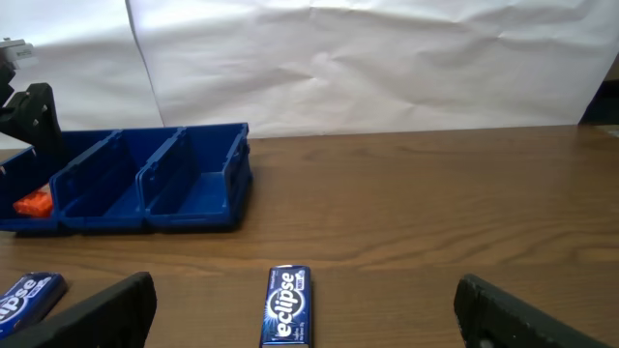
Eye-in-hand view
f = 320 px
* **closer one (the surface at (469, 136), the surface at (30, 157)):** surface at (30, 157)
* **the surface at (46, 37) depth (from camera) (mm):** 524
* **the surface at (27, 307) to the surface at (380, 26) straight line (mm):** 550
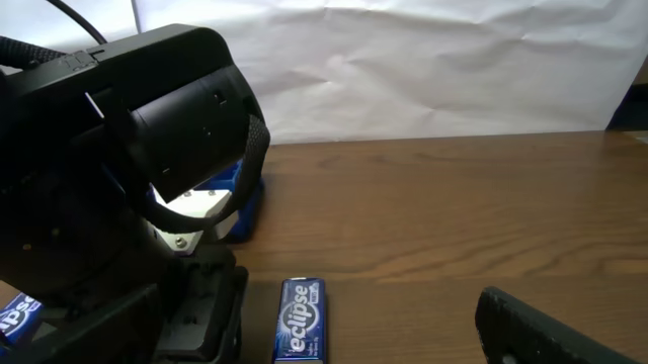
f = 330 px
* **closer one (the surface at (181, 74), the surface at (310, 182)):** surface at (181, 74)
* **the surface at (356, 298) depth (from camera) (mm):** 304
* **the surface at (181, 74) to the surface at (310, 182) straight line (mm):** 365
